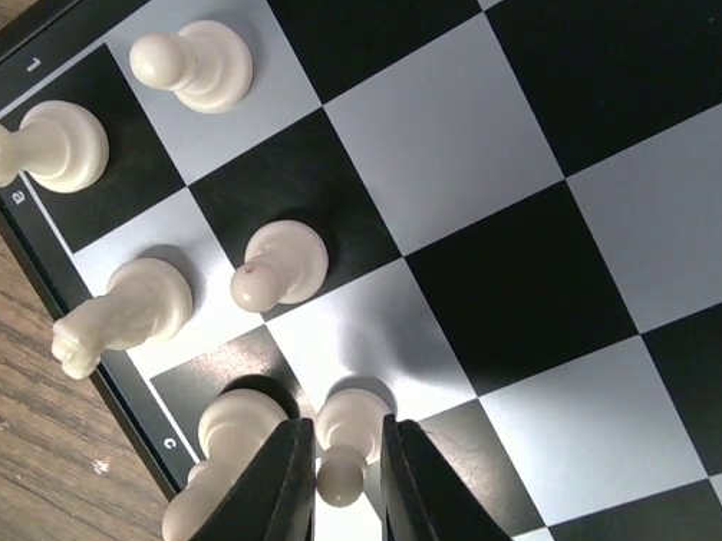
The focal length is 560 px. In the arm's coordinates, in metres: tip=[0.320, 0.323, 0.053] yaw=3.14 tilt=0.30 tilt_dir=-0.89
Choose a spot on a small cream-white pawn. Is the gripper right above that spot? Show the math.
Small cream-white pawn: at (343, 444)
Spot straight below the gripper: (346, 451)
Error right in the image ≈ -0.002 m
Error up in the image ≈ -0.001 m
Image right, in the arm's axes = (cos(yaw), sin(yaw)) = (cos(3.14), sin(3.14)) = (-1.000, 0.002)
Image up, in the arm's axes = (-sin(yaw), cos(yaw)) = (-0.002, -1.000)
Move = error right × image right + error up × image up = -0.002 × (-1.000, 0.002) + (-0.001) × (-0.002, -1.000) = (0.002, 0.001) m
Goal = tip + move = (0.320, 0.323) + (0.002, 0.001) = (0.322, 0.324) m
Length of the move = √(0.002² + 0.001²) = 0.002 m
Lined up (within 0.02 m)? 0.002 < 0.02, so yes
